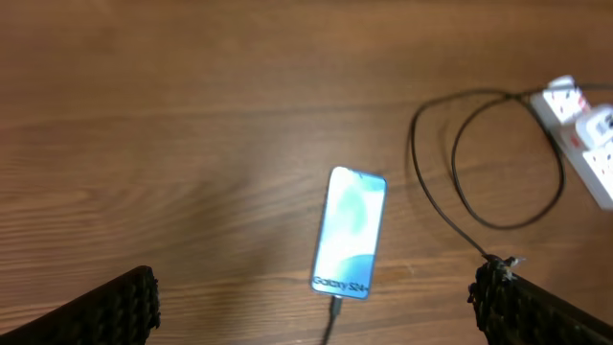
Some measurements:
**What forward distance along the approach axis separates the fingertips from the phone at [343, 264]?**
23.1 centimeters

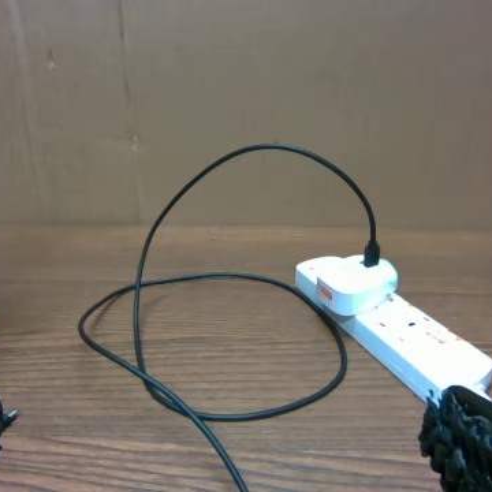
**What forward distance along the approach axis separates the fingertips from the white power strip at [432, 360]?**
19.6 centimeters

